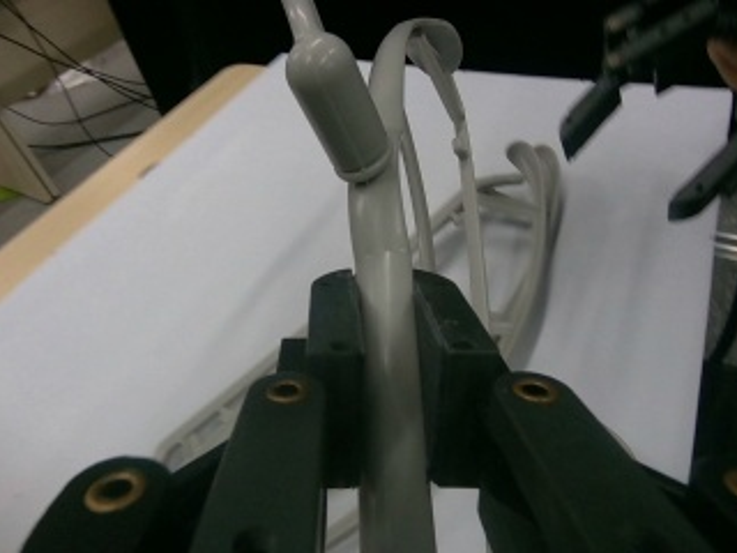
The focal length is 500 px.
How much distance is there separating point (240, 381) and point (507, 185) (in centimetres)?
25.6

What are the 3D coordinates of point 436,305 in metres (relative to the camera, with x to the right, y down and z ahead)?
(0.012, 0.005, 0.090)

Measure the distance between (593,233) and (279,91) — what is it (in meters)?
0.38

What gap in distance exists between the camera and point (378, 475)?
81 mm

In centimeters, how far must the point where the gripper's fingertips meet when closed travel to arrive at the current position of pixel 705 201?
18.3

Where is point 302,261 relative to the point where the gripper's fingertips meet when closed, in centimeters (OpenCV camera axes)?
(-5.5, -1.9, 28.2)

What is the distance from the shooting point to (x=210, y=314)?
14.49 inches

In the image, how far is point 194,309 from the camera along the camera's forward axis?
37.3 centimetres

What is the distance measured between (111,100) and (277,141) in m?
1.70

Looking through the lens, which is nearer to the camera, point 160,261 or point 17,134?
point 160,261

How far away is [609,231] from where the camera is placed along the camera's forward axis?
0.39m

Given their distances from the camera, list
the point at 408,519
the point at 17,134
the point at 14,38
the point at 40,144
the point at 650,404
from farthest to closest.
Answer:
1. the point at 40,144
2. the point at 17,134
3. the point at 14,38
4. the point at 650,404
5. the point at 408,519

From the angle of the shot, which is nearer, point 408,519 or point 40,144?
point 408,519

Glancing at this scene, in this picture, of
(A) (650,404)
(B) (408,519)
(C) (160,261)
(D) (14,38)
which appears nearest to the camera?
(B) (408,519)

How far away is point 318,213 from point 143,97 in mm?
1649

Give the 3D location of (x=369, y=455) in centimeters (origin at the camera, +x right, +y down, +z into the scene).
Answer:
(0.0, 3.0, 8.3)

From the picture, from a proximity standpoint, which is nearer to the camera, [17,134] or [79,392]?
[79,392]

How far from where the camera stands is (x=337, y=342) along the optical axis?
0.08 meters

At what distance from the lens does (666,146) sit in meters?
0.45

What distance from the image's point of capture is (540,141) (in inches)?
18.35

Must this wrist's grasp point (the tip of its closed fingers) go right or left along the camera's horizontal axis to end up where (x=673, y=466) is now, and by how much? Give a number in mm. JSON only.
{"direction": "right", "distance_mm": 157}

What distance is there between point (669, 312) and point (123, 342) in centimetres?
37.7

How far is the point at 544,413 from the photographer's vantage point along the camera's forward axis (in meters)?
0.07

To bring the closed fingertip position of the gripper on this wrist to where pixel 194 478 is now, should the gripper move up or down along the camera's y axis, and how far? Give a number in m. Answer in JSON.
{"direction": "down", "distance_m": 0.019}

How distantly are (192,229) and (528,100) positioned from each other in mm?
355

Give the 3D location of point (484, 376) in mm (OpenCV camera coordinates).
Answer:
(18, 15, 77)

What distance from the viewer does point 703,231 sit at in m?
0.38
